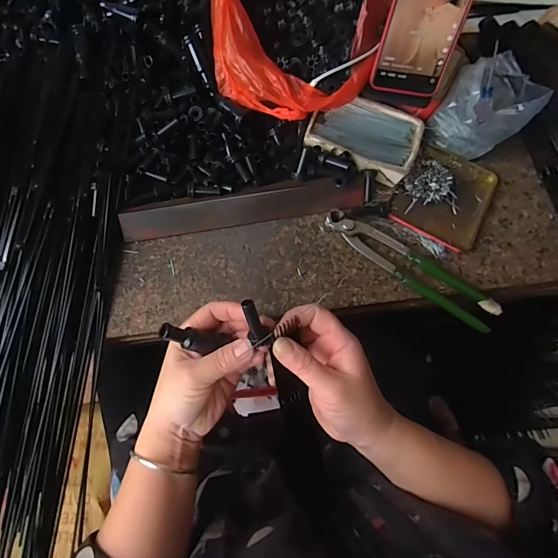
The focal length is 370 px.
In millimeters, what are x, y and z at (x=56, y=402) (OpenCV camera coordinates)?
(-223, 120, 359)

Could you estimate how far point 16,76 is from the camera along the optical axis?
14.31 inches

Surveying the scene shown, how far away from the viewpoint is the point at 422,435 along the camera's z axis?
326mm

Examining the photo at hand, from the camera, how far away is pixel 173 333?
0.966ft

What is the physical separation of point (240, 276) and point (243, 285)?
0.01 meters

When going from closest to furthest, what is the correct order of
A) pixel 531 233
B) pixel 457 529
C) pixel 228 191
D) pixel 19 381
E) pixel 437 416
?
pixel 457 529, pixel 19 381, pixel 228 191, pixel 531 233, pixel 437 416

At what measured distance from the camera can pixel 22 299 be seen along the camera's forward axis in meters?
0.35

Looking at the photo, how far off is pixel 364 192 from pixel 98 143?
32.2 cm

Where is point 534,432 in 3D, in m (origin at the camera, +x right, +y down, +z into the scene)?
(0.614, 0.362, 1.084)

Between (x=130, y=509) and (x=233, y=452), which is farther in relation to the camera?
(x=233, y=452)

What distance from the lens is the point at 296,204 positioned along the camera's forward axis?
17.61 inches

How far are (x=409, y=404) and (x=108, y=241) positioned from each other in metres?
0.47

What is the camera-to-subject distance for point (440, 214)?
466 millimetres

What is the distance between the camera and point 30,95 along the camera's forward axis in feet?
1.21

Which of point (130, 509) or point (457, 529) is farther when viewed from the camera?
point (130, 509)

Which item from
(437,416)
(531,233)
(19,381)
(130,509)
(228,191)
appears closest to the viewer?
(130,509)

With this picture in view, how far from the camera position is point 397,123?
462 mm

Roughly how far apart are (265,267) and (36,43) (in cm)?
41.6

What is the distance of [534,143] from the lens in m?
0.50

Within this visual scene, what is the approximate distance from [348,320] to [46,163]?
1.642 feet

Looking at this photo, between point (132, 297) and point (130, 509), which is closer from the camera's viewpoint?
point (130, 509)

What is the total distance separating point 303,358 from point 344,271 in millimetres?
161

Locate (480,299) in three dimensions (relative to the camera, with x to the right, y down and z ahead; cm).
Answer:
(20.9, 1.6, 43.7)
